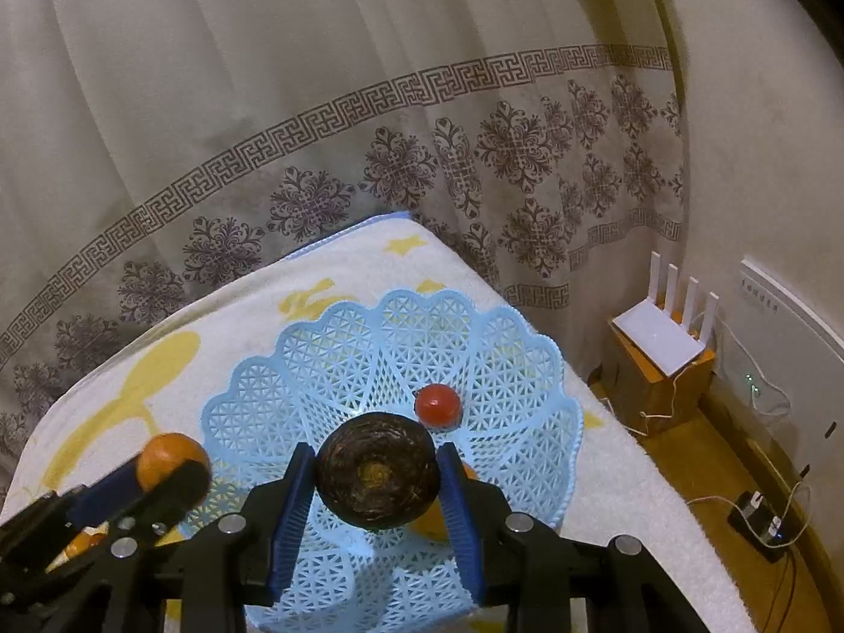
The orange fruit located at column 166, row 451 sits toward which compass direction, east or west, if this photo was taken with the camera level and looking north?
west
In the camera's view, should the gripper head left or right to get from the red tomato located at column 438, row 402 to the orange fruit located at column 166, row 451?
left
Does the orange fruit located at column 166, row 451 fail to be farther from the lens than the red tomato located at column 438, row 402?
yes
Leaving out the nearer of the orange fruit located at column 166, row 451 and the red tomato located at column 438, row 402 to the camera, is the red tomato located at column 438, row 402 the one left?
yes
